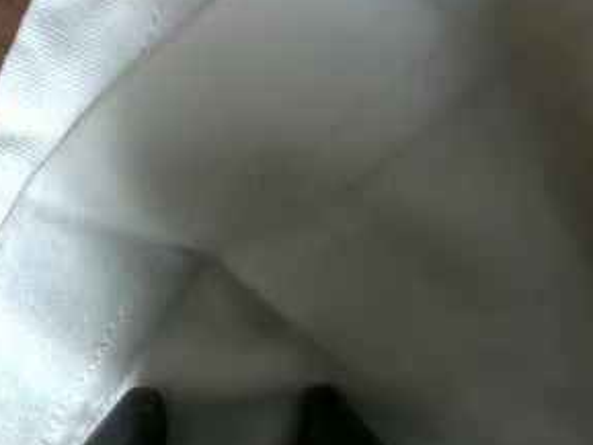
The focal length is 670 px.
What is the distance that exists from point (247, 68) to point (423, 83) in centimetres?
2.3

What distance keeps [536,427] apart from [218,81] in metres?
0.07

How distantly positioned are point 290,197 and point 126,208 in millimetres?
23

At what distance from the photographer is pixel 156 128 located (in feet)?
0.30

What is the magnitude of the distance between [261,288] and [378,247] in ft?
0.06

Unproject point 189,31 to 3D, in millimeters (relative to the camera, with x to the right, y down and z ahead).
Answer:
(-15, -26, 88)

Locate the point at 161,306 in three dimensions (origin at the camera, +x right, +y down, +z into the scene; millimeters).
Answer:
(-20, 12, 96)

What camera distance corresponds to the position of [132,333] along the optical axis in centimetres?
9.7

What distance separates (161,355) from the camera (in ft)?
0.32

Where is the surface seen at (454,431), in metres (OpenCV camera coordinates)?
(0.022, 0.030, 0.100)

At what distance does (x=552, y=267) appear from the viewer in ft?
0.31

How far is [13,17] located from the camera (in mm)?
88

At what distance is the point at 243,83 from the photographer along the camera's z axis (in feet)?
0.29

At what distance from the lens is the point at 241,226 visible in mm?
93

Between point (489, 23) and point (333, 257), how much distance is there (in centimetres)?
3.7

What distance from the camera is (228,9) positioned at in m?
0.09

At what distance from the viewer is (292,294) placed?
95 millimetres

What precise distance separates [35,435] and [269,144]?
5.9 cm
